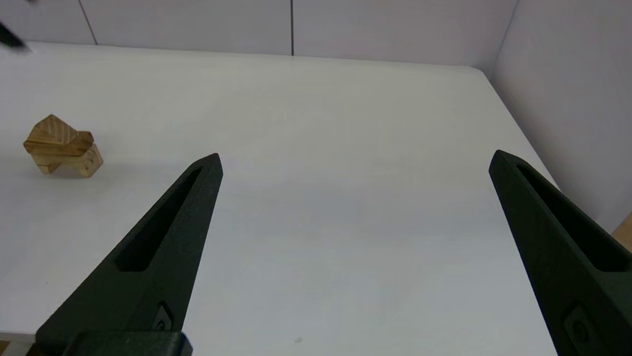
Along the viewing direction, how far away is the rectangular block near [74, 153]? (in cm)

36.8 cm

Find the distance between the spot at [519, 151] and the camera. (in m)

0.448 m

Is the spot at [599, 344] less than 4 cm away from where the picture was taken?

No

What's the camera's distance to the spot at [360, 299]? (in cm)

27.7 cm

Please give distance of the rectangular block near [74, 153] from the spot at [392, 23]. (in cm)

52.2 cm

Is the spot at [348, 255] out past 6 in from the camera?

Yes

